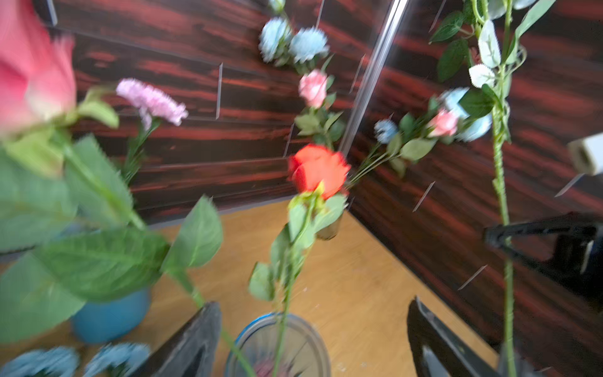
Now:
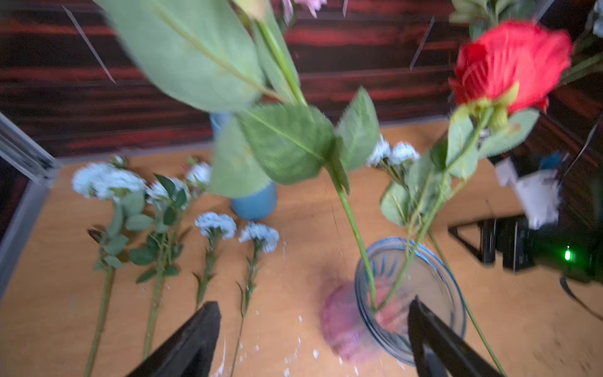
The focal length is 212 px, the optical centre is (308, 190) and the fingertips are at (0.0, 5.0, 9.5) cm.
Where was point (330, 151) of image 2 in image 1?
[164, 258]
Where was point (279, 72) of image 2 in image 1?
[99, 198]
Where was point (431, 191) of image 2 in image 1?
[288, 264]
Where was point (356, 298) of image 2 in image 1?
out of view
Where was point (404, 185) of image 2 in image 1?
[268, 263]
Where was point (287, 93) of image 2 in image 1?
[107, 215]
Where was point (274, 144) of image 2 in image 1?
[88, 267]
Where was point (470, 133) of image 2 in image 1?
[305, 214]
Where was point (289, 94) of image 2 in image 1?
[111, 214]
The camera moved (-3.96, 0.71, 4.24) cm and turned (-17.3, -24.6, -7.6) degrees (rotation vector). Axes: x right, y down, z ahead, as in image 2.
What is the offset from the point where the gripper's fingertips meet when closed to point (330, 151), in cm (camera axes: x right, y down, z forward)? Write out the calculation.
In image 1: (164, 258)
Lens distortion: small
Corrected for the turn = (164, 258) rotated by (17.3, 24.6, 7.6) degrees = (273, 175)
Disparity in x = 273 - 330 = -57 px
Pixels from centre = 273 - 308 = -35 px
Depth = (focal length * move right - pixels from centre * move ahead) / disparity = (212 * (-3.96) - (-35) * 4.24) / (-57) = (-839.52 - (-148.4)) / (-57) = -691.12 / (-57) = 12.1 cm
Right of the camera = (x - centre x) * depth / focal length = (330 - 308) * 12.1 / 212 = 1.3 cm
Down from the camera = (y - centre y) * depth / focal length = (151 - 190) * 12.1 / 212 = -2.2 cm
From the fingertips = (right, down, depth) - fingertips = (1.3, -2.2, 12.1) - (0.0, 5.0, 9.5) = (1.3, -7.2, 2.6) cm
Between the fingers? no
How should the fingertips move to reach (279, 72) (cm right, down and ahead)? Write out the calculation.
In image 1: (99, 198)
Lens distortion: small, but non-square pixels can throw off triangulation
Depth by eye ~ 10.2 cm
Right of the camera ~ -1.4 cm
Down from the camera ~ -5.4 cm
From the fingertips = (right, down, depth) - fingertips = (-1.4, -5.4, 10.2) - (0.0, 5.0, 9.5) = (-1.4, -10.4, 0.7) cm
Between the fingers? no
